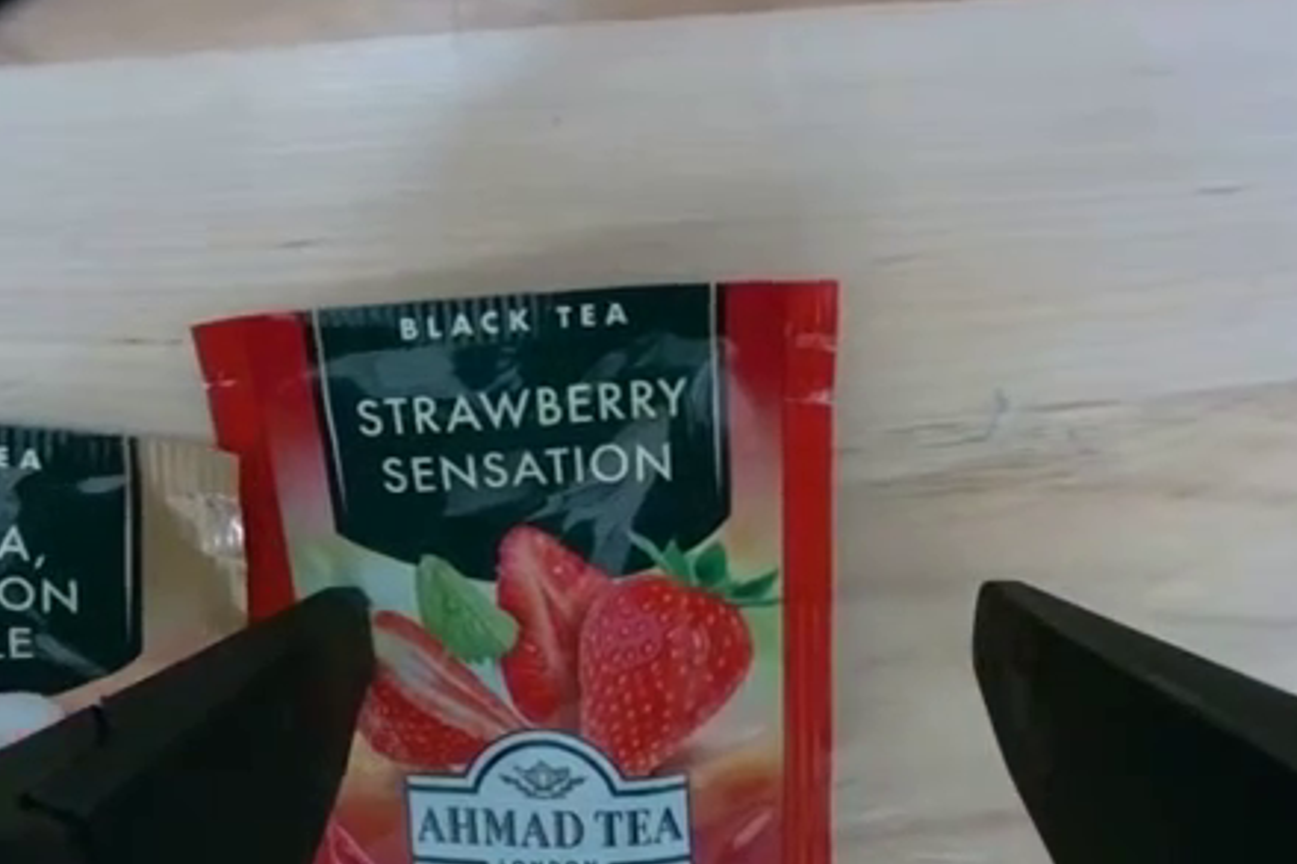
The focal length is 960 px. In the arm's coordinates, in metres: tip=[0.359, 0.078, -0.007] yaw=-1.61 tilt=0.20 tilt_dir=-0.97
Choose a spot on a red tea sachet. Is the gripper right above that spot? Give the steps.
Red tea sachet: at (540, 458)
Where the gripper would land: (677, 631)
Offset right in the picture ≈ -0.016 m
Offset up in the picture ≈ 0.021 m
Picture right, in the arm's axes = (cos(yaw), sin(yaw)) = (cos(-1.61), sin(-1.61)) = (-0.039, -0.999)
Picture up, in the arm's axes = (-sin(yaw), cos(yaw)) = (0.999, -0.039)
Move = offset right × picture right + offset up × picture up = -0.016 × (-0.039, -0.999) + 0.021 × (0.999, -0.039) = (0.022, 0.015) m
New position = tip + move = (0.359, 0.078) + (0.022, 0.015) = (0.381, 0.093) m
Length of the move = √(0.022² + 0.015²) = 0.027 m
Lined up (within 0.02 m)? 0.027 ≥ 0.02, so no
